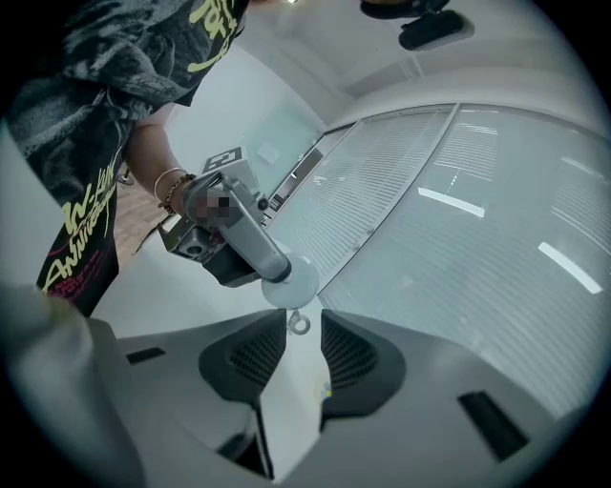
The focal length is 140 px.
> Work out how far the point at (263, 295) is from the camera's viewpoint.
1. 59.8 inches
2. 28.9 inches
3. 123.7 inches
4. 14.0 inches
4
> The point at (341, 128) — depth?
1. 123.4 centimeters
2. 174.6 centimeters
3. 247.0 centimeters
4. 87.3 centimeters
2
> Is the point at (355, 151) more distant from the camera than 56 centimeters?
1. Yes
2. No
1
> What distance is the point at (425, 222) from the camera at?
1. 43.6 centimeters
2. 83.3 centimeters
1
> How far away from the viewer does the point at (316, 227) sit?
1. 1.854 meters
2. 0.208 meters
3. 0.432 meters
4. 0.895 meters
4
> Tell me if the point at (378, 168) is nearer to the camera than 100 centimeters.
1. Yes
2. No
1
